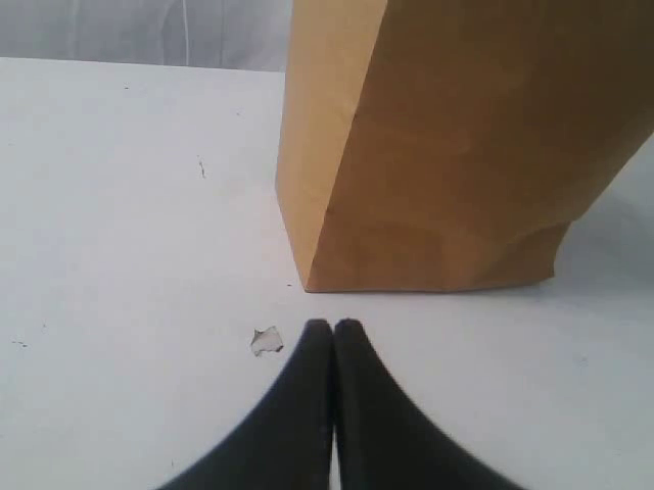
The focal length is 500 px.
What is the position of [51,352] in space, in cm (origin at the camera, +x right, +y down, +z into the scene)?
(-14.9, 7.1, 27.7)

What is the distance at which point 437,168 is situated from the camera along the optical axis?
11.21 inches

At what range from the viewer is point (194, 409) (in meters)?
0.26

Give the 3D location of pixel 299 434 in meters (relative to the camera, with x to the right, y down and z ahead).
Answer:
(-0.004, 0.030, 0.072)

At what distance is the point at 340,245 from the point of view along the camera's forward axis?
32.8 cm

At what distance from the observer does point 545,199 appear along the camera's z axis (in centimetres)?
31.3

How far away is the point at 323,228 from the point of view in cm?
31.6

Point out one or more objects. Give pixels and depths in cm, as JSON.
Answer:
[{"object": "bag", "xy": [461, 153], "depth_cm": 27.7}]

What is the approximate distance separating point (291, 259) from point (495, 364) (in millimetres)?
158

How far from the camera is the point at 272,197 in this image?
1.463 feet

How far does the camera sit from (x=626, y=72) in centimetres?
24.8

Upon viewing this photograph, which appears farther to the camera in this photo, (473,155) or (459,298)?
(459,298)

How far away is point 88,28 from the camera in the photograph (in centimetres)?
64.3

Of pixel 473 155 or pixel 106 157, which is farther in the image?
pixel 106 157

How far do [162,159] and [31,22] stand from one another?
32.5cm

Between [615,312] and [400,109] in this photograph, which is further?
[615,312]

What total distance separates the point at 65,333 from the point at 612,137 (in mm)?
325

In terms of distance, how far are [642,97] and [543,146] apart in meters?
0.05
